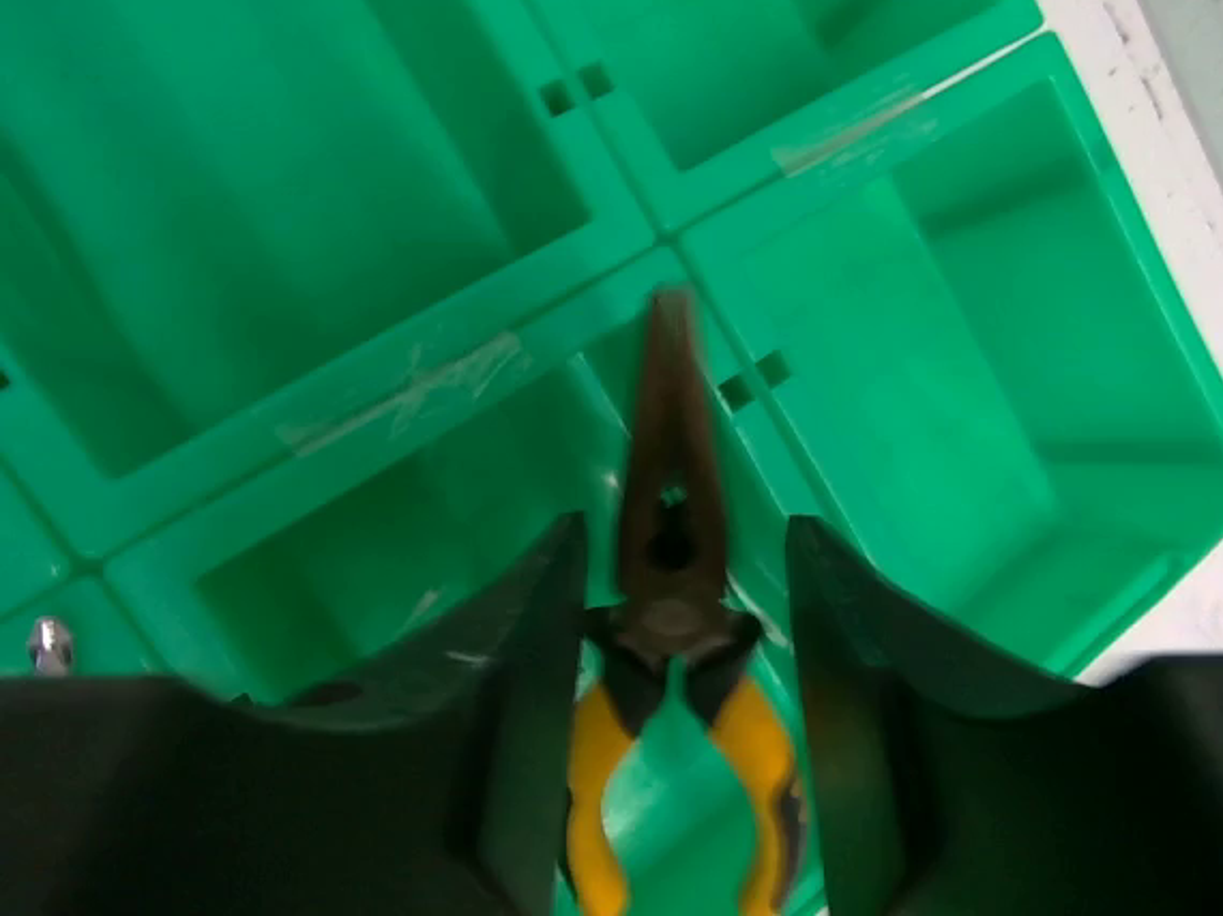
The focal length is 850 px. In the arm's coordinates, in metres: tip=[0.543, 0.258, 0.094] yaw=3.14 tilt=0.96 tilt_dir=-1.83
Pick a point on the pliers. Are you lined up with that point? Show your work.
Pliers: at (670, 616)
Where the gripper would land, going straight down: (685, 539)
Offset right in the picture ≈ -0.005 m
Offset up in the picture ≈ -0.012 m
Picture right, in the arm's axes = (cos(yaw), sin(yaw)) = (cos(3.14), sin(3.14)) = (-1.000, 0.002)
Picture up, in the arm's axes = (-sin(yaw), cos(yaw)) = (-0.002, -1.000)
Move = offset right × picture right + offset up × picture up = -0.005 × (-1.000, 0.002) + (-0.012) × (-0.002, -1.000) = (0.005, 0.012) m
New position = tip + move = (0.543, 0.258) + (0.005, 0.012) = (0.548, 0.270) m
Distance to move = √(0.005² + 0.012²) = 0.013 m
Lined up (within 0.02 m)? 0.013 < 0.02, so yes
